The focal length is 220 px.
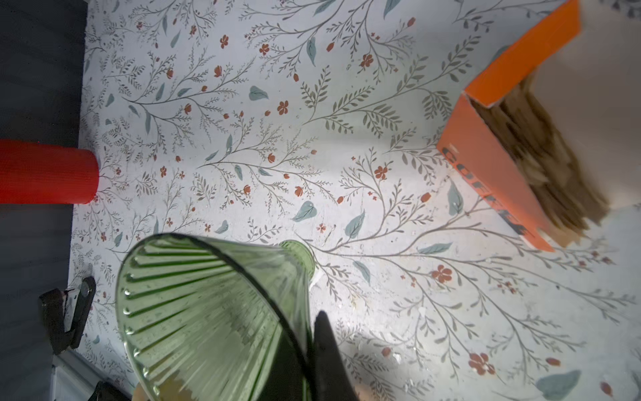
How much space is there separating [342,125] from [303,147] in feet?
0.17

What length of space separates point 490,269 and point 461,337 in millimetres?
64

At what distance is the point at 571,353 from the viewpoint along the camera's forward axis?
0.17 meters

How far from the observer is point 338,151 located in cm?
25.3

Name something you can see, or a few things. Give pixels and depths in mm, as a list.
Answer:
- orange cardboard box (492, 166): 133 mm

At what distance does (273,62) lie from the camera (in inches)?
11.34

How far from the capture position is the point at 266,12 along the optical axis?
11.56 inches

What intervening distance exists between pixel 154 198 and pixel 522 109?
45.6 cm

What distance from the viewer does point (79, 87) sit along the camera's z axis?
50.2 centimetres

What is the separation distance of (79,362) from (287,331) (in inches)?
27.20

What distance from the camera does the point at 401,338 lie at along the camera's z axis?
22.4 centimetres

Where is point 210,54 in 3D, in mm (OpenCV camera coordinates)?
(-147, -195, 333)

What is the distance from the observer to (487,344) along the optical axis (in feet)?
0.64

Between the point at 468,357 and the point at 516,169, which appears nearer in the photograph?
the point at 516,169

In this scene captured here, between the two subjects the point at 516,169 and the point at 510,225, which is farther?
the point at 510,225

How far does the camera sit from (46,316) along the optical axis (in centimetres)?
40.7

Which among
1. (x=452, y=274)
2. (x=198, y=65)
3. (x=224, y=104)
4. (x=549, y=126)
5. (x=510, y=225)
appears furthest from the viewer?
(x=198, y=65)

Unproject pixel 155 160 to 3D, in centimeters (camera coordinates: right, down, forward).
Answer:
(-26.0, -5.5, 38.0)
